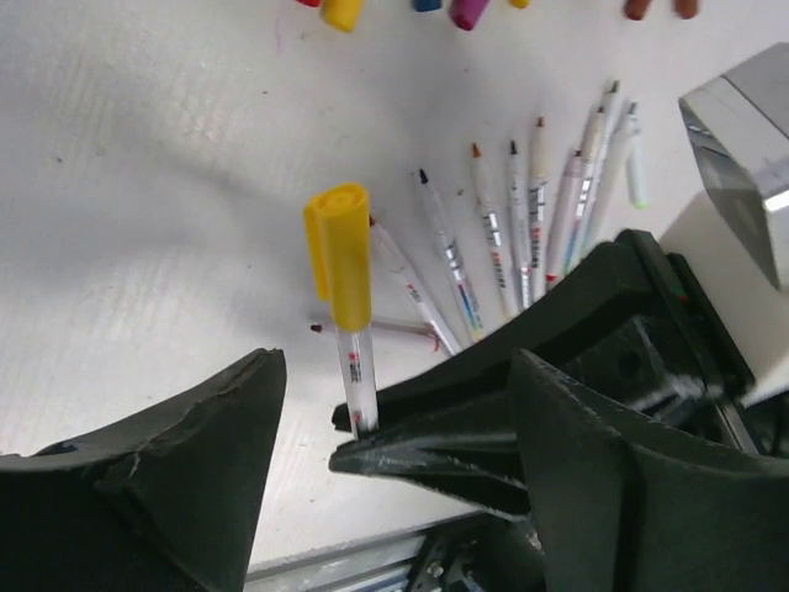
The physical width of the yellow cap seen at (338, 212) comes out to 0.013 m.
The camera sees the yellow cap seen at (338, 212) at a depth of 0.100 m.
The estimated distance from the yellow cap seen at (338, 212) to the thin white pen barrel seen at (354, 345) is 0.046 m.
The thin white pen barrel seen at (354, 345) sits 0.134 m from the camera.
